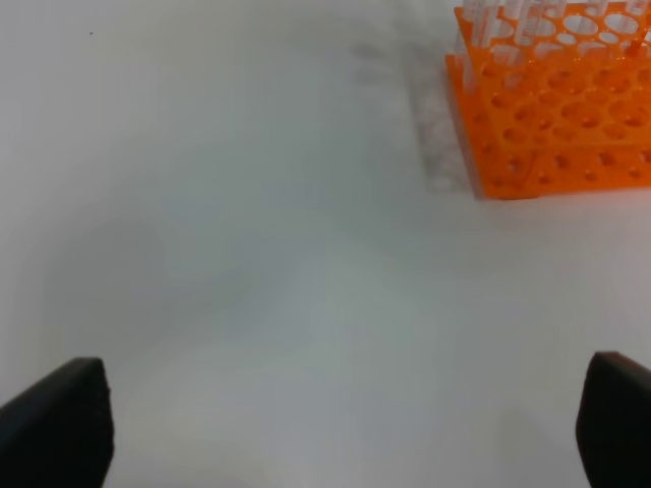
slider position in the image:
not in view
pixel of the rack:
[559, 121]
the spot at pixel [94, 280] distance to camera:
15 in
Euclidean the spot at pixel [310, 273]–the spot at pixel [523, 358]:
5 in
